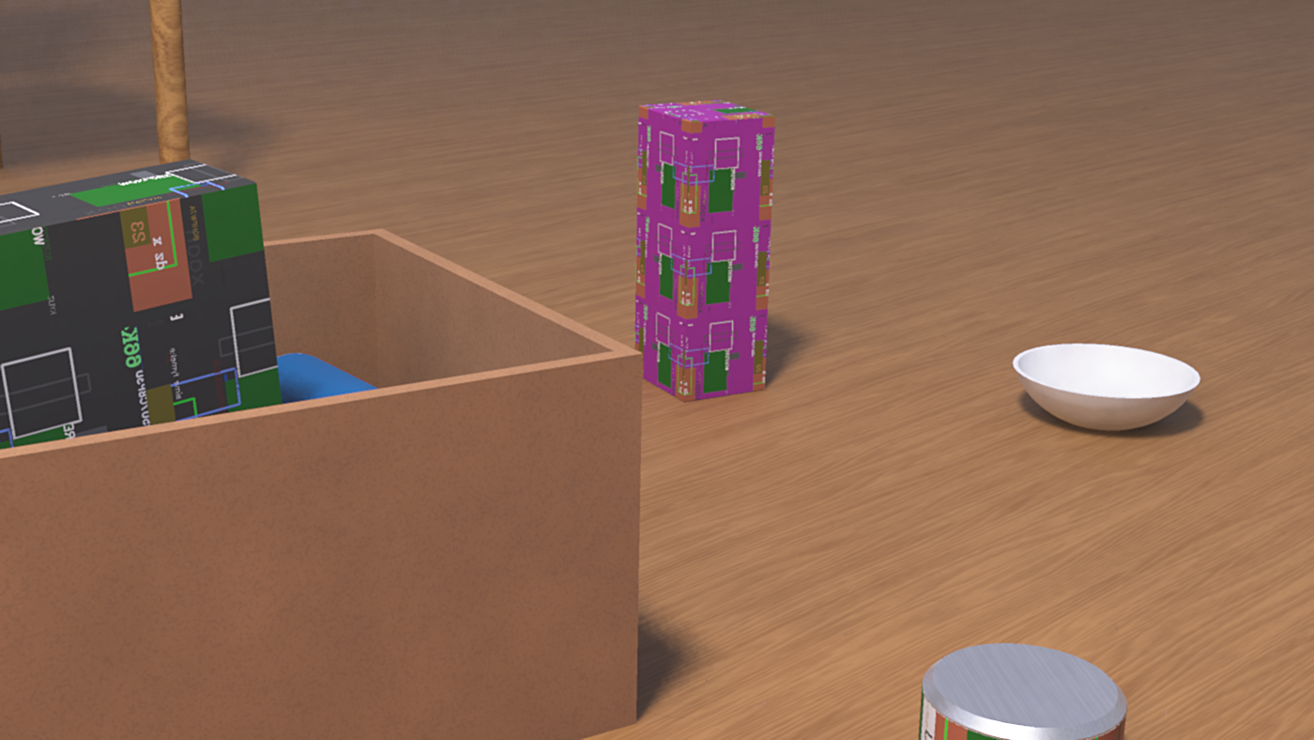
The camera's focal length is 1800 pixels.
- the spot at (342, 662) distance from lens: 702 millimetres
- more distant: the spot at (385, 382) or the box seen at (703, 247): the box seen at (703, 247)
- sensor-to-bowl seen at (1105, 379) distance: 1247 millimetres
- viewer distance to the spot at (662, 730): 787 millimetres
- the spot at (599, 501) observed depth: 749 millimetres
